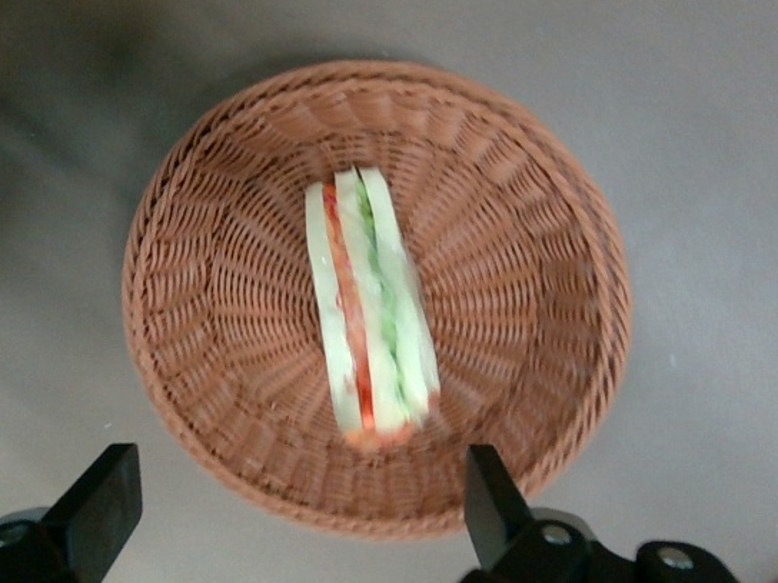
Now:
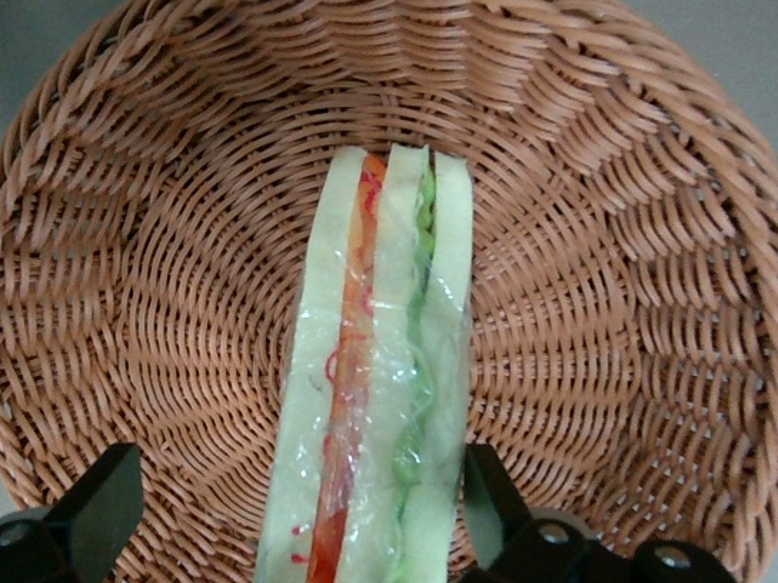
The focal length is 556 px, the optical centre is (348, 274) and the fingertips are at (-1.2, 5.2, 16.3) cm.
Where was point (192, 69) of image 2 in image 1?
[211, 175]
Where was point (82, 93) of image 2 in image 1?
[160, 211]
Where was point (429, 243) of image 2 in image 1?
[370, 221]
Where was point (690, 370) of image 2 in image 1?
[566, 300]
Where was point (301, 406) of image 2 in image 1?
[329, 324]
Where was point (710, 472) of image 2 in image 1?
[582, 357]
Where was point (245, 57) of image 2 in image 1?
[238, 157]
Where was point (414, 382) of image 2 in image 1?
[382, 293]
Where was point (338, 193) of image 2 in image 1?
[314, 212]
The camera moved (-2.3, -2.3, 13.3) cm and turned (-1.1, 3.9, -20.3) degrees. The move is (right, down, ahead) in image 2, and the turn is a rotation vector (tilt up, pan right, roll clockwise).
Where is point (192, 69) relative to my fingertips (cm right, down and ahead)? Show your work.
Same point in image 1: (211, 175)
Lens distortion: small
Without the rotation = (211, 175) rotated by (1.1, -3.9, 20.3) degrees = (216, 113)
Shift in y = 113 - 69 = 44 px
Pixels from centre = 113 - 274 = -161 px
Depth = (focal length * move down - pixels from centre * move ahead) / shift = (556 * (-2.3) - (-161) * 13.3) / 44 = (-1278.8 - (-2141.3)) / 44 = 862.5 / 44 = 19.6 cm
Right of the camera = (x - centre x) * depth / focal length = (192 - 348) * 19.6 / 556 = -5.5 cm
Down from the camera = (y - centre y) * depth / focal length = (69 - 274) * 19.6 / 556 = -7.2 cm
From the fingertips = (right, down, depth) - fingertips = (-5.5, -7.2, 19.6) - (-1.2, 5.2, 16.3) = (-4.3, -12.4, 3.3) cm
Between the fingers? no
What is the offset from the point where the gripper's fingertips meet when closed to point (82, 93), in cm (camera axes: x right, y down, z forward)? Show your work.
Same point in image 1: (160, 211)
Lens distortion: small
Without the rotation = (160, 211) rotated by (1.1, -3.9, 20.3) degrees = (154, 129)
Shift in x = 154 - 82 = 72 px
Pixels from centre = 154 - 348 = -194 px
Depth = (focal length * move right - pixels from centre * move ahead) / shift = (556 * (-2.3) - (-194) * 13.3) / 72 = (-1278.8 - (-2580.2)) / 72 = 1301.4 / 72 = 18.1 cm
Right of the camera = (x - centre x) * depth / focal length = (82 - 348) * 18.1 / 556 = -8.7 cm
Down from the camera = (y - centre y) * depth / focal length = (93 - 274) * 18.1 / 556 = -5.9 cm
From the fingertips = (right, down, depth) - fingertips = (-8.7, -5.9, 18.1) - (-1.2, 5.2, 16.3) = (-7.5, -11.1, 1.8) cm
Between the fingers? no
